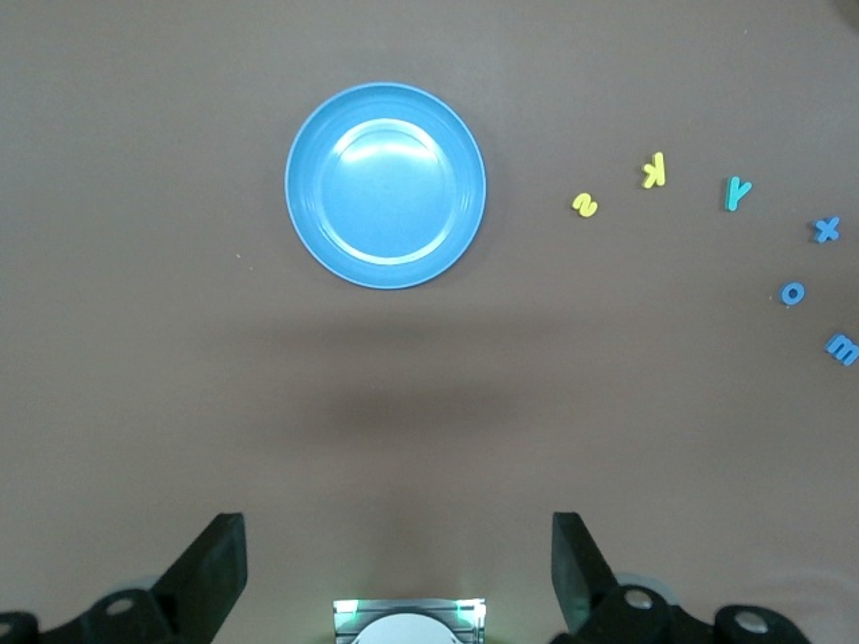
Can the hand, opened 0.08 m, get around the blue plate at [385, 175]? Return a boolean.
False
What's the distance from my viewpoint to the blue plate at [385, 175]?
Close to 0.52 m.
